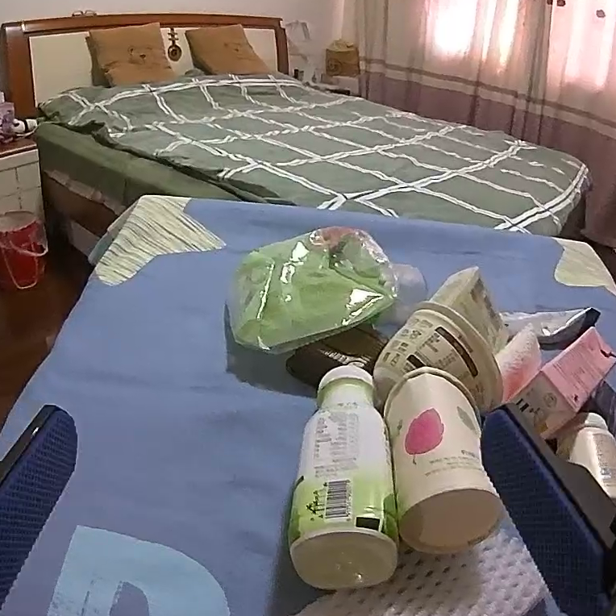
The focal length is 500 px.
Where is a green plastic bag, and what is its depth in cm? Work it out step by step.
Pixel: (309, 294)
Edges: (228, 317), (387, 258)
Apparent size = sqrt((387 - 228)^2 + (317 - 258)^2) = 170 px
Actual size ≈ 14.5 cm
Depth = focal length * actual size / apparent size = 500 * 14.5 / 170 = 42.6 cm
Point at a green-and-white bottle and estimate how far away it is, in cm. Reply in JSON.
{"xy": [341, 496], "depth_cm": 21.8}
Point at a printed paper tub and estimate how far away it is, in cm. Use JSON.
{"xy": [446, 347], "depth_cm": 30.2}
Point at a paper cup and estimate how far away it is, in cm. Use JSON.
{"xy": [438, 472], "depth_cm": 21.9}
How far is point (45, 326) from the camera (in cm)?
166.1
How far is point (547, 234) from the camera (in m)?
1.26
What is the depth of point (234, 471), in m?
0.30
